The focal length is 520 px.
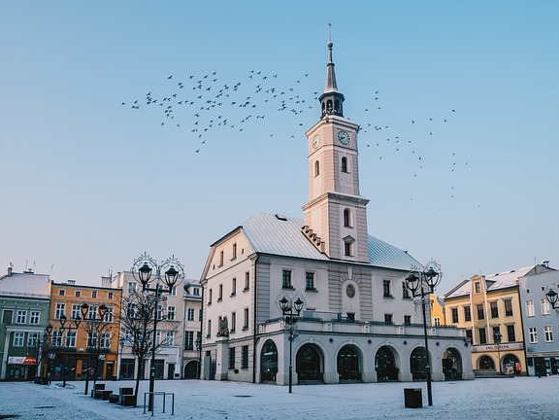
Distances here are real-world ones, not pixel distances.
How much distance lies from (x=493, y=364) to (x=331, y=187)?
1345 inches

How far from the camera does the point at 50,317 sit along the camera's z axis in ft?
205

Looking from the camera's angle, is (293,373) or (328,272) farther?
(328,272)

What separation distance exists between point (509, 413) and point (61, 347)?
56626mm

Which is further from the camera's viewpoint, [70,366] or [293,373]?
[70,366]

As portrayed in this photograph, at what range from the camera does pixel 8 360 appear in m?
58.8

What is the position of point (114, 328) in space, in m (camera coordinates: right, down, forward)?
(-20.58, 14.67, 64.44)

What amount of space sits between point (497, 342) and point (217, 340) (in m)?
35.7

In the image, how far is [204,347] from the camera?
5268 centimetres

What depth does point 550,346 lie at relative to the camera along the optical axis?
5835 cm

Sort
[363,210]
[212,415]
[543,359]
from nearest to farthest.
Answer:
[212,415] → [363,210] → [543,359]

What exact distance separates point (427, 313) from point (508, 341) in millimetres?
16689

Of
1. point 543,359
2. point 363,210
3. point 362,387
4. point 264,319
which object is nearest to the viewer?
point 362,387

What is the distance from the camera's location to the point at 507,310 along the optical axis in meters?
64.1

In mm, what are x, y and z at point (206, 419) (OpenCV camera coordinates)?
(-2201, 6280, 15610)

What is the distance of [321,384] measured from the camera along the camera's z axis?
37.3 metres

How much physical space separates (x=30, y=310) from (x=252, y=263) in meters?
33.6

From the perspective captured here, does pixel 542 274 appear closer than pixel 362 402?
No

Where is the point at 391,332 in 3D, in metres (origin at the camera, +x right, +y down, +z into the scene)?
(9.17, 9.98, 42.87)

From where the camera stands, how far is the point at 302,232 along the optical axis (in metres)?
50.3

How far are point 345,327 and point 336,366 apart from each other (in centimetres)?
310

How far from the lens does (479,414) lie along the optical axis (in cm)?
1643

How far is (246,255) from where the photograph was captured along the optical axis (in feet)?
148
